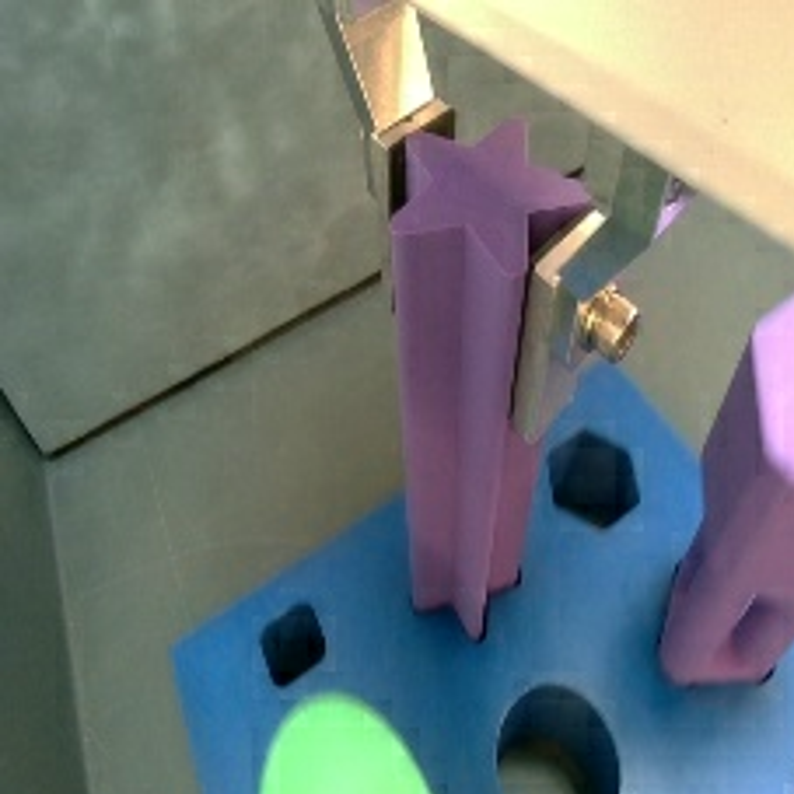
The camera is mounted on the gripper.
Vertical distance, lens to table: 25.2cm.
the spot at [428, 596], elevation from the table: 6.3cm.
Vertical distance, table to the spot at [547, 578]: 4.9cm.
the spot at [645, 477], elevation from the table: 5.0cm.
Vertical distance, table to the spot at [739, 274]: 0.0cm.
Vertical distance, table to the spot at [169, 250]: 5.0cm.
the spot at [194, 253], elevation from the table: 4.5cm.
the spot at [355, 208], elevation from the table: 3.5cm.
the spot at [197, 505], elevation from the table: 0.0cm.
